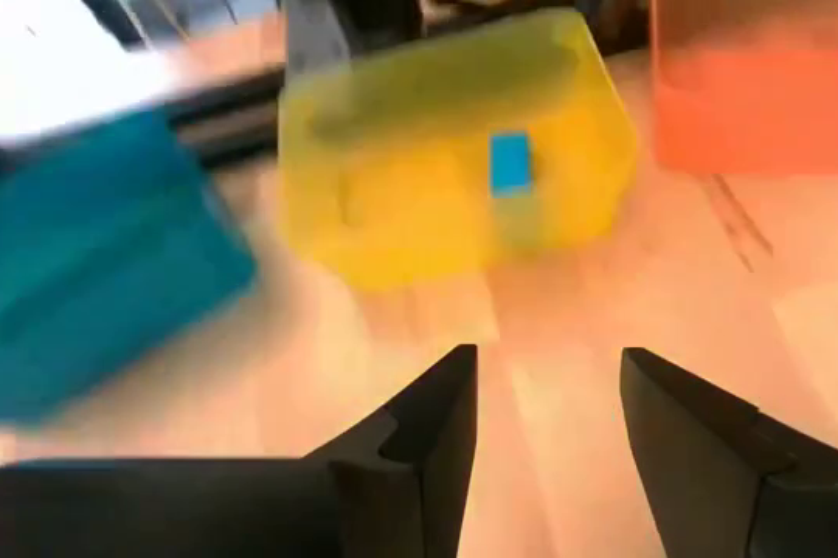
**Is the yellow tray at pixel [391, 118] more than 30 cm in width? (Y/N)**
N

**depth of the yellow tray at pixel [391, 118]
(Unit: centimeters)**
33.7 cm

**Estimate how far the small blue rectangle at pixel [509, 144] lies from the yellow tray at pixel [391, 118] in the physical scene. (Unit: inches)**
3.4 in

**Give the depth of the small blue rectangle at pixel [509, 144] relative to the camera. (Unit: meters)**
0.311 m

